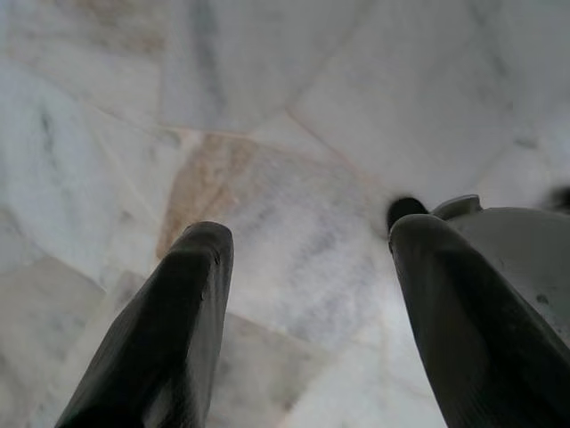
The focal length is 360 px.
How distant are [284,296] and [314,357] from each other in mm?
124

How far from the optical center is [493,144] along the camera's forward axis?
0.572 m

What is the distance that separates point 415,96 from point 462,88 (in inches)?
2.86

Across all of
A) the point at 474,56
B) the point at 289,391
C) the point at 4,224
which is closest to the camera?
the point at 474,56

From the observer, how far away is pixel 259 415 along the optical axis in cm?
68.3

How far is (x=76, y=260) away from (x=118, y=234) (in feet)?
0.375

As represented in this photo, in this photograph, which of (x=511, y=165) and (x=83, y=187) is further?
(x=83, y=187)

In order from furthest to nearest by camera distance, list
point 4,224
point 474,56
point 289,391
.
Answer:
1. point 4,224
2. point 289,391
3. point 474,56

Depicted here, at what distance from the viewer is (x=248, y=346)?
0.672 meters

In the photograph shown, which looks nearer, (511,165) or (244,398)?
(511,165)

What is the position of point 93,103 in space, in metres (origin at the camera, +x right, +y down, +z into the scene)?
(-0.366, -0.208, 0.678)

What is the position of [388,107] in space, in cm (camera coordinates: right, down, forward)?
(16.6, -17.5, 59.0)

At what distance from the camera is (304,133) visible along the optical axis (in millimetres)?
618

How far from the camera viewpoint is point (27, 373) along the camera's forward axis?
807 mm

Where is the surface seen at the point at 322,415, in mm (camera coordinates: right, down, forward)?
(65, 372, 664)

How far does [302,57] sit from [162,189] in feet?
1.124

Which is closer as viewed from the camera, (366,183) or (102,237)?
(366,183)

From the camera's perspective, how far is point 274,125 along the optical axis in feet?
2.050

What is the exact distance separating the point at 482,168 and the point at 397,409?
0.442 meters

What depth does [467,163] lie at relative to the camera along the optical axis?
581 mm

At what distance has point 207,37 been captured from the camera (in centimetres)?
62.8

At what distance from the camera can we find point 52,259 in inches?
28.90

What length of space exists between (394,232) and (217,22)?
2.089 feet
